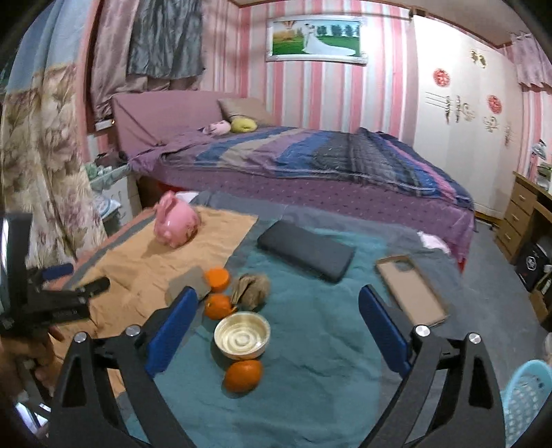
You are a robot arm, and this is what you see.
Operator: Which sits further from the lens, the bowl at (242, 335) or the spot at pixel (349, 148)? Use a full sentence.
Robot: Comparing the bowl at (242, 335) and the spot at pixel (349, 148), the more distant object is the spot at pixel (349, 148).
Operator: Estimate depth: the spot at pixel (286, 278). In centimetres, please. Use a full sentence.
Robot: The camera sees the spot at pixel (286, 278) at a depth of 30.5 centimetres.
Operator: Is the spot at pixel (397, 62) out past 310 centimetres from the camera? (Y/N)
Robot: N
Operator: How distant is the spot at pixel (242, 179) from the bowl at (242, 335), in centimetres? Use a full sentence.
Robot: The spot at pixel (242, 179) lies at a distance from the bowl at (242, 335) of about 83.8 centimetres.
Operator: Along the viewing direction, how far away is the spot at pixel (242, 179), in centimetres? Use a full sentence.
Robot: From the lens, the spot at pixel (242, 179) is about 97.0 centimetres away.
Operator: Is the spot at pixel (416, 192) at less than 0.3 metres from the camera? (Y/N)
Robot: N
